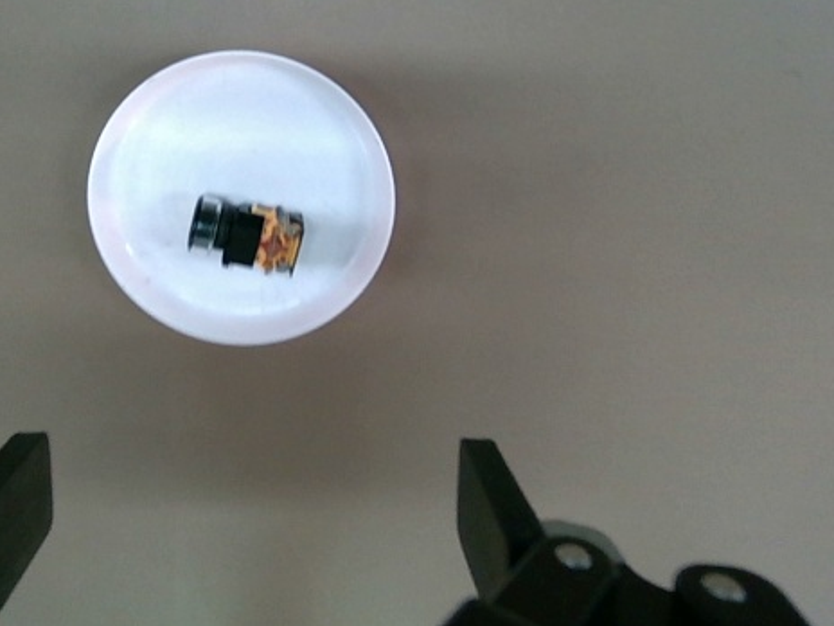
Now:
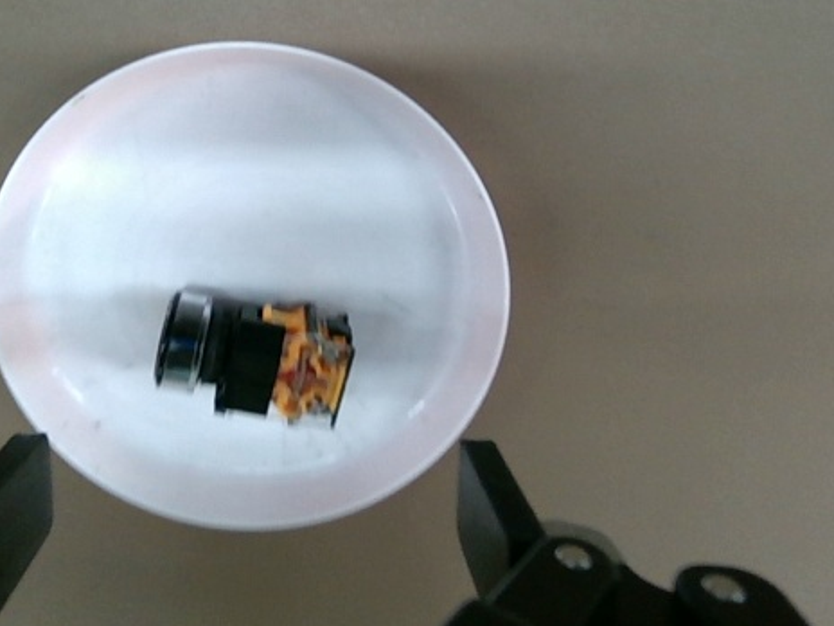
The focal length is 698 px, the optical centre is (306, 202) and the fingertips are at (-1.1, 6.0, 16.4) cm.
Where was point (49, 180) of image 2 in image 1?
[127, 129]
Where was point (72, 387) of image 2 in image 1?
[135, 255]
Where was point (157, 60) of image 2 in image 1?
[192, 61]
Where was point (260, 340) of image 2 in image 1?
[250, 222]
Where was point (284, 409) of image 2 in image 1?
[263, 264]
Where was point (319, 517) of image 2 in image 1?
[280, 337]
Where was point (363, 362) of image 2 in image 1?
[311, 241]
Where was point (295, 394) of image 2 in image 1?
[269, 256]
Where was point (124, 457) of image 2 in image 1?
[164, 300]
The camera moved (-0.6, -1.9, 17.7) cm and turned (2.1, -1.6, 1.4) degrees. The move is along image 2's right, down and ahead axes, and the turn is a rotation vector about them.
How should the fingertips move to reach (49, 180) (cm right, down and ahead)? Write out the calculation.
In image 1: (127, 129)
Lens distortion: small
Without the rotation = (127, 129) rotated by (-2.1, 1.6, -1.4) degrees = (147, 159)
Disparity in x = 147 - 49 = 98 px
Pixels from centre = 147 - 306 = -159 px
Depth = (focal length · move right - pixels from centre · move ahead) / disparity = (698 · (-0.6) - (-159) · 17.7) / 98 = (-418.8 - (-2814.3)) / 98 = 2395.5 / 98 = 24.4 cm
Right of the camera = (x - centre x) · depth / focal length = (49 - 306) · 24.4 / 698 = -9.0 cm
Down from the camera = (y - centre y) · depth / focal length = (180 - 202) · 24.4 / 698 = -0.8 cm
From the fingertips = (right, down, depth) - fingertips = (-9.0, -0.8, 24.4) - (-1.1, 6.0, 16.4) = (-7.9, -6.8, 8.0) cm
Between the fingers? no
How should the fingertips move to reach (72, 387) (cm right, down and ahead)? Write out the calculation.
In image 1: (135, 255)
Lens distortion: small
Without the rotation = (135, 255) rotated by (-2.1, 1.6, -1.4) degrees = (157, 284)
Disparity in y = 284 - 387 = -103 px
Pixels from centre = 284 - 202 = 82 px
Depth = (focal length · move down - pixels from centre · move ahead) / disparity = (698 · (-1.9) - 82 · 17.7) / (-103) = (-1326.2 - 1451.4) / (-103) = -2777.6 / (-103) = 27.0 cm
Right of the camera = (x - centre x) · depth / focal length = (72 - 306) · 27.0 / 698 = -9.1 cm
Down from the camera = (y - centre y) · depth / focal length = (387 - 202) · 27.0 / 698 = 7.2 cm
From the fingertips = (right, down, depth) - fingertips = (-9.1, 7.2, 27.0) - (-1.1, 6.0, 16.4) = (-8.0, 1.2, 10.6) cm
Between the fingers? no
